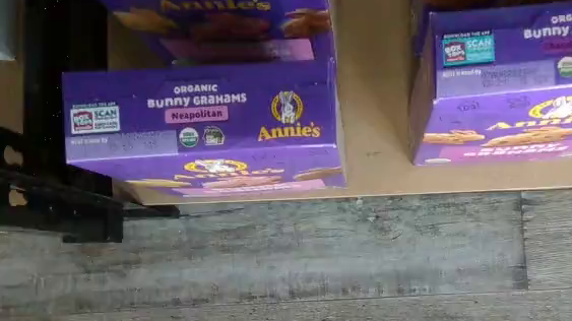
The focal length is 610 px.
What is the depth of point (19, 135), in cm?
39.5
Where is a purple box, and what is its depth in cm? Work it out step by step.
Position in the image: (197, 131)
Edges: (66, 138), (336, 124)
Span in pixels = sqrt((336 - 66)**2 + (138 - 124)**2) = 270 px
Real span ~ 13.5 cm
Distance = focal length * real span / span in pixels = 610 * 13.5 / 270 = 30.5 cm
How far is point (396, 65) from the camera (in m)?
0.504
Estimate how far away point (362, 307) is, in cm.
56.5
